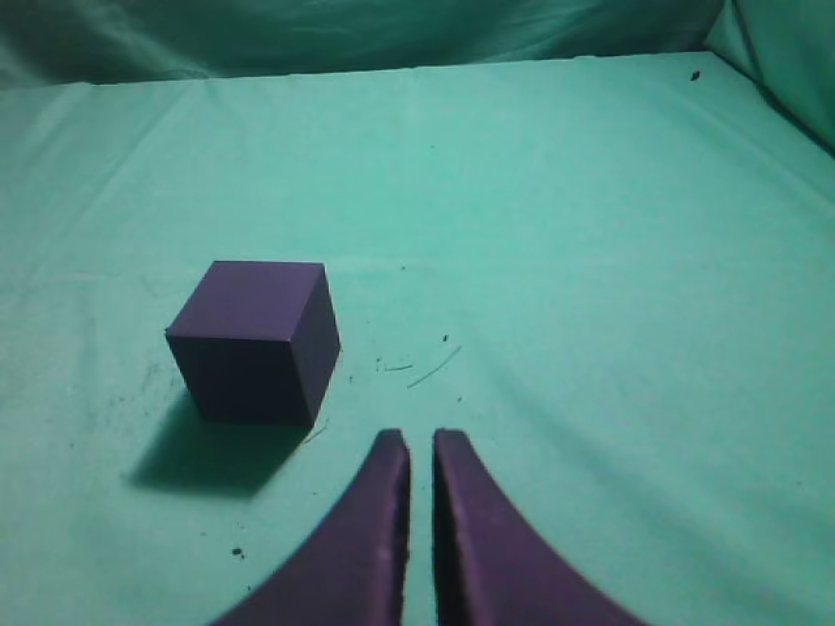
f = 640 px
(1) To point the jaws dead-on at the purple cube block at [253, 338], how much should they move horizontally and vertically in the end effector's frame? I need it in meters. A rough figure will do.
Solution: 0.06 m left; 0.05 m down
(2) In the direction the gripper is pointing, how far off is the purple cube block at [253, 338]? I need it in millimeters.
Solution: 127 mm
